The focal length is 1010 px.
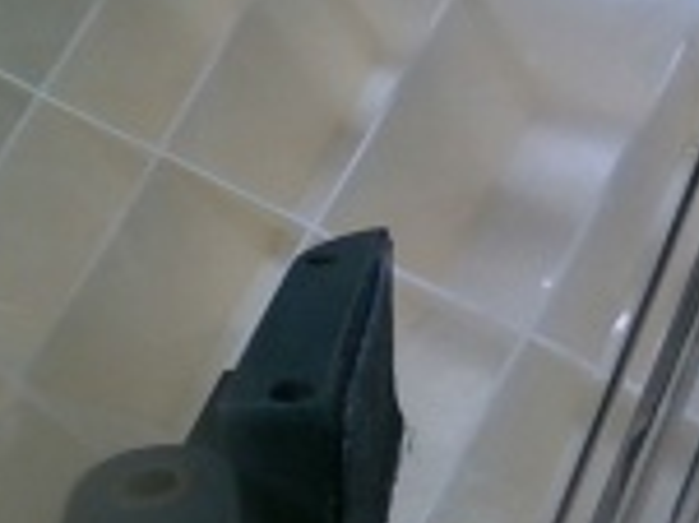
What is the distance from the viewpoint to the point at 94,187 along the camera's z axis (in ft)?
0.994

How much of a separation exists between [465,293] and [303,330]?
0.158 metres

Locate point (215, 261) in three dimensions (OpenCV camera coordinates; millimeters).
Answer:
(-34, 0, 274)

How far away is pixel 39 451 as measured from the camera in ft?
0.818

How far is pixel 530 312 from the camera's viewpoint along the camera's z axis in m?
0.229

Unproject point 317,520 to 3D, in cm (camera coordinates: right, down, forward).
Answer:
(-0.2, 1.9, 7.7)

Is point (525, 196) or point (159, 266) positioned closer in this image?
point (525, 196)

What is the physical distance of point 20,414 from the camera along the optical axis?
24.7 centimetres

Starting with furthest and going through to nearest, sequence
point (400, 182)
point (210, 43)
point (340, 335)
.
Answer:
point (210, 43)
point (400, 182)
point (340, 335)

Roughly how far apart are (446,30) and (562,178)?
0.154 feet

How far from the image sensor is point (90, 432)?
0.839 feet

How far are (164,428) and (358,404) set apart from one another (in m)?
0.208

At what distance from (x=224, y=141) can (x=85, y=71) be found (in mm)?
58

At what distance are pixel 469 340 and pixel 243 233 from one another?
0.074 meters

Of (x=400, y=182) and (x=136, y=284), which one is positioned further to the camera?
(x=136, y=284)

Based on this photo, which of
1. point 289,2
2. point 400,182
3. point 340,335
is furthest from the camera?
point 289,2

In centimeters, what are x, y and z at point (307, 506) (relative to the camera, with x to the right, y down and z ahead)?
(-0.3, 1.8, 7.6)

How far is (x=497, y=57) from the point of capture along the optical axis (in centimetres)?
23.1

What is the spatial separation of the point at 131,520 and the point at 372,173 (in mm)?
156

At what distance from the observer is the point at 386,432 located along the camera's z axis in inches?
3.74

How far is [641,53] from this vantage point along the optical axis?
0.195 meters

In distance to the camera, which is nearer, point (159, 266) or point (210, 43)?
point (159, 266)

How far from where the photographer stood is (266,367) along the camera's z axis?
0.265ft
